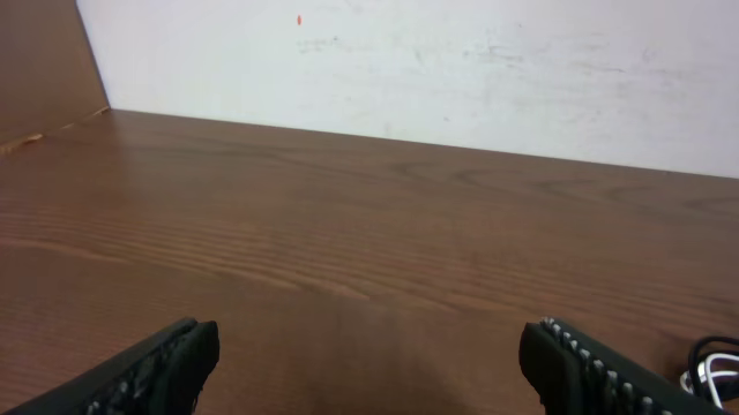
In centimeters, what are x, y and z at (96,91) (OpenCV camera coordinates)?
(-45.5, -19.3, 61.2)

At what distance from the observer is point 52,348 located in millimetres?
261

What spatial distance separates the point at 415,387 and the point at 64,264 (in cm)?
32.1

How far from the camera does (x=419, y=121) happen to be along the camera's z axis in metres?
0.586

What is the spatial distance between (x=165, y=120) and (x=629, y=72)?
70.8 cm

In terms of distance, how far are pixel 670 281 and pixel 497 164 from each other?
0.258 m

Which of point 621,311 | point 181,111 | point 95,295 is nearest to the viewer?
point 95,295

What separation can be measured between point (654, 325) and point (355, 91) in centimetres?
46.3

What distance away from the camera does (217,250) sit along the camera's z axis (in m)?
0.358

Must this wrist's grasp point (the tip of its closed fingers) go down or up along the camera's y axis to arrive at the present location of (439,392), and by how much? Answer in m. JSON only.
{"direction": "down", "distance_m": 0.091}

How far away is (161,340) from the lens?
78 millimetres

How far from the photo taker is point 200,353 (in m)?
0.091

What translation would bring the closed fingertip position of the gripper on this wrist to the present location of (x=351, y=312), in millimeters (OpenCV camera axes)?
(-16, 52, 210)

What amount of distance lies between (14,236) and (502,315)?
0.459 metres

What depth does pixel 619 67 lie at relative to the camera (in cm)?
51.2

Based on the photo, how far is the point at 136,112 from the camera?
639 mm

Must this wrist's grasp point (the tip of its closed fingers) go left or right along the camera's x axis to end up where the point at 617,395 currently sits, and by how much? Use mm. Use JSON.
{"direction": "right", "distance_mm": 44}

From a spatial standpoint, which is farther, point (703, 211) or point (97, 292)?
point (703, 211)

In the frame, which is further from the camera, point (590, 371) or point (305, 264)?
point (305, 264)

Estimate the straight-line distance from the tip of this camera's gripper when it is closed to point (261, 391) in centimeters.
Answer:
18.8

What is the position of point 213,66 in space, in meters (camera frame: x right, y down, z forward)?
(-0.248, -0.222, 0.583)

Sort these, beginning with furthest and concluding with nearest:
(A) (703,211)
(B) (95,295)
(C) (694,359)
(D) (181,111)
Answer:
(D) (181,111)
(A) (703,211)
(B) (95,295)
(C) (694,359)

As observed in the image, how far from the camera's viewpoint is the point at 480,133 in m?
0.583

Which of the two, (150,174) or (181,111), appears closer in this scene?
(150,174)

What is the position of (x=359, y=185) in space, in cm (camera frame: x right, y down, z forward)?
(-1.6, -2.9, 47.9)

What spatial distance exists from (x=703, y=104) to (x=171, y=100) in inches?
31.86

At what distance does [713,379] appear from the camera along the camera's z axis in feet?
0.788
